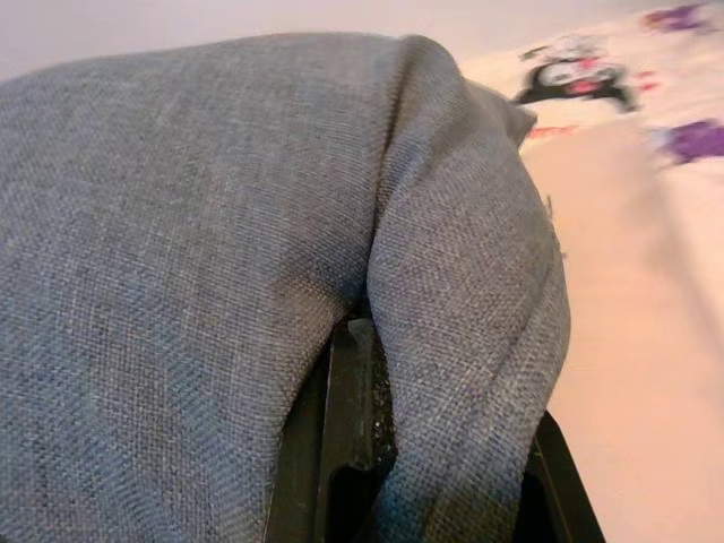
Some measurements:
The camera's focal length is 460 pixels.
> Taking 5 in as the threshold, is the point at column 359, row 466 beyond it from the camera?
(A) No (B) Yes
A
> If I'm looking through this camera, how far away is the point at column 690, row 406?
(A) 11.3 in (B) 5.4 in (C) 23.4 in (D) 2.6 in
A
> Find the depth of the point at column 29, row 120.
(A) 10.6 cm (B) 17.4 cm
A
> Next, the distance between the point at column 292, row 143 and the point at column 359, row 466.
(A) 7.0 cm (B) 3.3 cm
A
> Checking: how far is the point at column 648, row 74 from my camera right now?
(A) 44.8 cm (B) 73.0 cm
B
